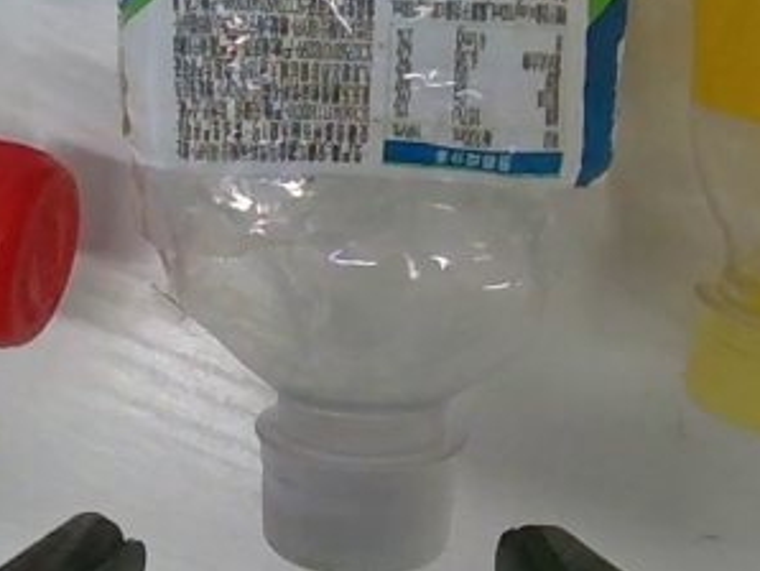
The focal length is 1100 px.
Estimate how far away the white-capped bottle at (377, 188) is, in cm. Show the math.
True size ≈ 5.2 cm
Edge pixels: (146, 188), (570, 188)
Apparent size = 570 − 146 = 424 px
Depth = focal length × true size ÷ apparent size = 1100 × 5.2 ÷ 424 = 13.5 cm
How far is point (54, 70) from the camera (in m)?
0.195
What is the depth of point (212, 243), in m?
0.141
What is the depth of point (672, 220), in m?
0.188
